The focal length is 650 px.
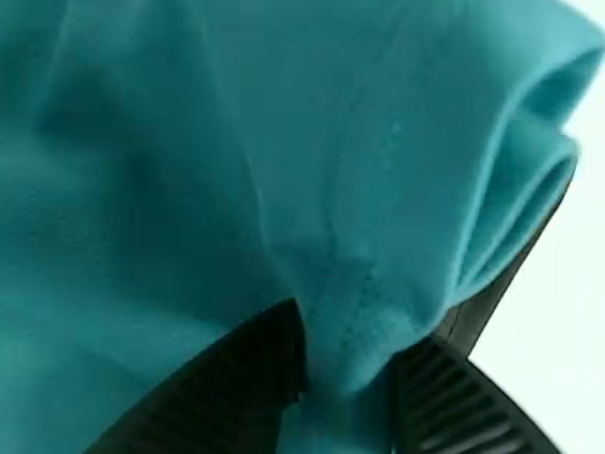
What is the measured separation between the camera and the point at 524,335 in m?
0.284

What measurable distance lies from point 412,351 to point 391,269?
0.057ft

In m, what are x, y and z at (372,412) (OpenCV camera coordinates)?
(0.013, 0.034, 0.117)

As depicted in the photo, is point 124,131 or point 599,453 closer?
point 124,131

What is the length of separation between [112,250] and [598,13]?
0.776ft

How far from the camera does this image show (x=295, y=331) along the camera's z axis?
123mm

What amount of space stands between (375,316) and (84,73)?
0.382 ft

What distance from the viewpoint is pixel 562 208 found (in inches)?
11.35

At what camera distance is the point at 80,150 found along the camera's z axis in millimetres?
188

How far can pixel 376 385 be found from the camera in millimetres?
115

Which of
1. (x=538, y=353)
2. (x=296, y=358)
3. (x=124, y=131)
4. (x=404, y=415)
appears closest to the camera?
(x=404, y=415)

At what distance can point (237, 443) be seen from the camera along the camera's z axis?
0.095 m

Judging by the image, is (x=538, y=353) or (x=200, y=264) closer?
(x=200, y=264)

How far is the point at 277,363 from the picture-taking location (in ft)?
0.376

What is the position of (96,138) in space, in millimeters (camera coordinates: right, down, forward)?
(-56, -24, 187)

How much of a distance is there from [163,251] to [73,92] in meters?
0.049

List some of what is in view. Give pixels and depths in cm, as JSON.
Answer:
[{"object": "teal shirt", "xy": [183, 141], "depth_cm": 18.2}]

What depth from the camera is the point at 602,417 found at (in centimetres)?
30.1
